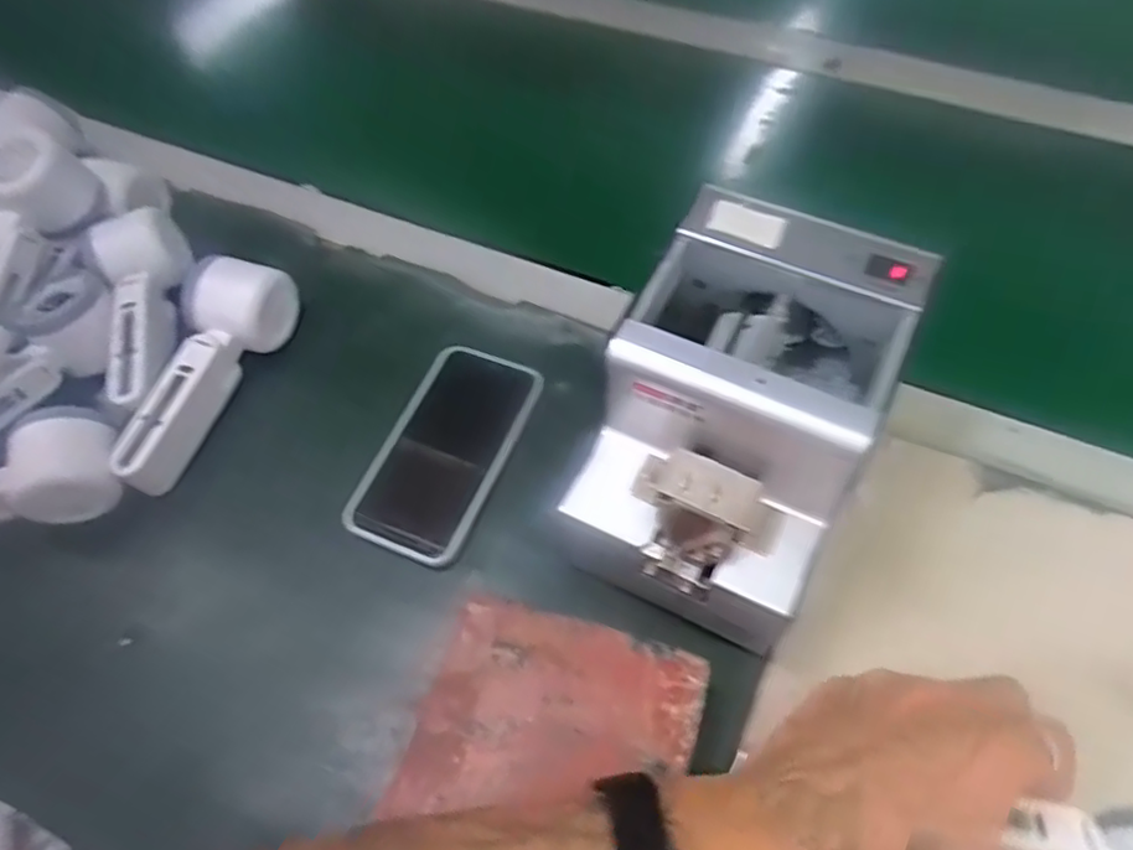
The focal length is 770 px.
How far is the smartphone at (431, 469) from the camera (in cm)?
49.0
